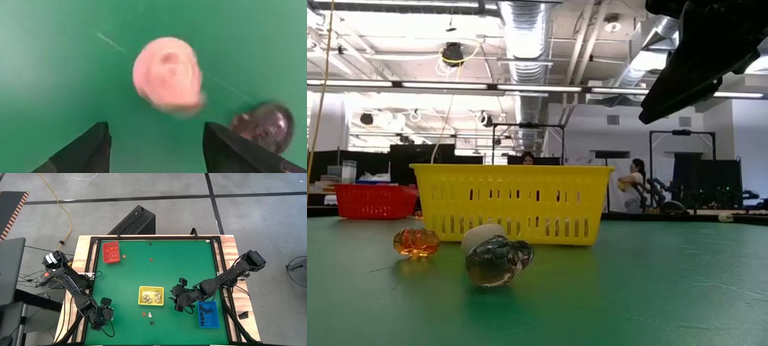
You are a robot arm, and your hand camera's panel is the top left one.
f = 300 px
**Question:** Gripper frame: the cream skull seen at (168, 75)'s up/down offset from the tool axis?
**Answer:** 19 millimeters up

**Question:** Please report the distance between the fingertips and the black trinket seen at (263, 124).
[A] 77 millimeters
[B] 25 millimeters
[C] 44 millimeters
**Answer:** C

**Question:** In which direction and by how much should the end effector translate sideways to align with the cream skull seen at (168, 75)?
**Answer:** 5 millimeters right

